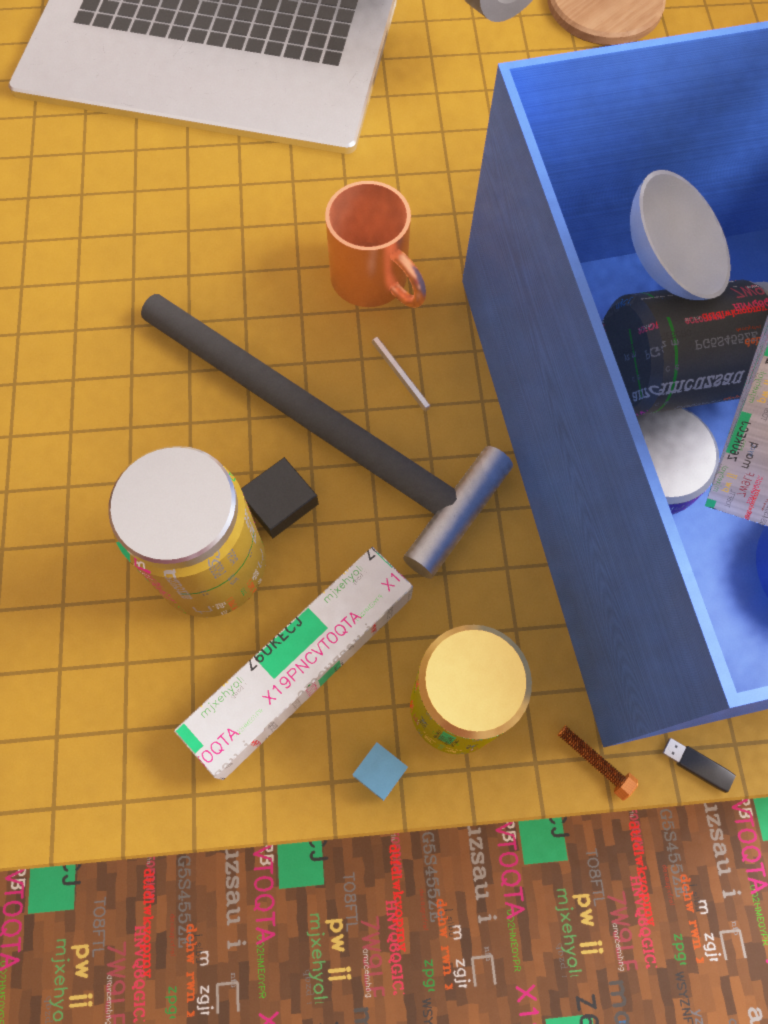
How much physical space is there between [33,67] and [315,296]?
366mm

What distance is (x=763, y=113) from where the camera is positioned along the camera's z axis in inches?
23.50

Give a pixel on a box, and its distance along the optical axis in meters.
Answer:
[294,664], 0.563 meters

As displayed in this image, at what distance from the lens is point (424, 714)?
0.494 m

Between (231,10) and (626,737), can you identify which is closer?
(626,737)

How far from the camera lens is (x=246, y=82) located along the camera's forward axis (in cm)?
77.8

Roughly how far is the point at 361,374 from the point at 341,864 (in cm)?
88.2

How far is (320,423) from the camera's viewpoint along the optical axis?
64.2 centimetres

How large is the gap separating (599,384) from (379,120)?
18.08 inches

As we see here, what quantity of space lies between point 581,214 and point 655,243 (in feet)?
0.315

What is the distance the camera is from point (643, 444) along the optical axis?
1.383 ft

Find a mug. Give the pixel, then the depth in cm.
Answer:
(371,226), 70.5 cm

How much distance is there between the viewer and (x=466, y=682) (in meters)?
0.476

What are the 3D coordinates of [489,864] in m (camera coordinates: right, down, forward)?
(0.163, 0.543, 1.274)

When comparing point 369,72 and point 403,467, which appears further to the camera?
point 369,72

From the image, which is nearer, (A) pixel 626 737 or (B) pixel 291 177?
(A) pixel 626 737

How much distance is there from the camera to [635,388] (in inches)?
23.36

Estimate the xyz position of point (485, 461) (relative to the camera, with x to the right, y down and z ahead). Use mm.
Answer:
(77, -38, 630)

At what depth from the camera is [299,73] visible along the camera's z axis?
0.783 m
